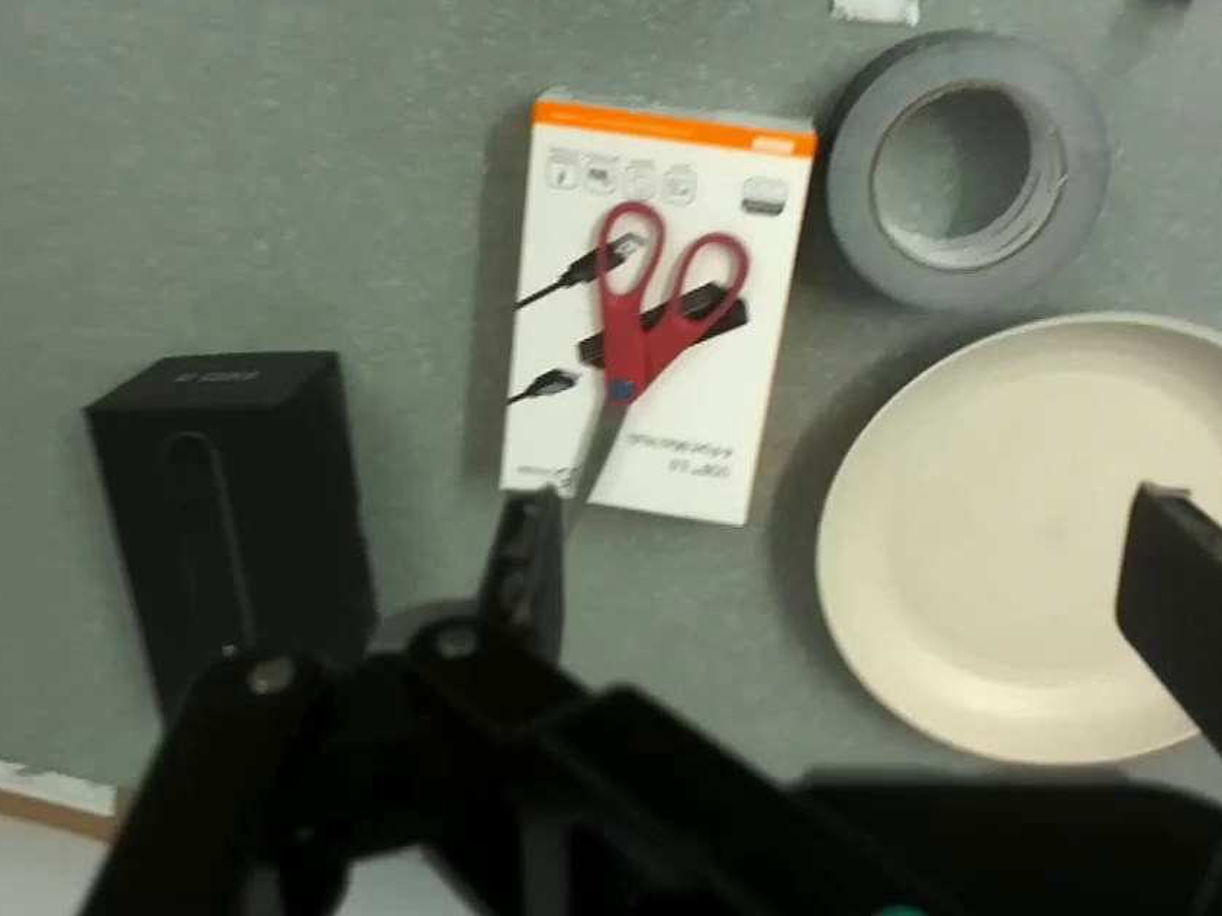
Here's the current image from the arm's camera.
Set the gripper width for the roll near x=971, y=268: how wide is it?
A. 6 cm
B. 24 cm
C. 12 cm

C

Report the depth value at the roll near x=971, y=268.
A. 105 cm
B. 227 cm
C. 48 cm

C

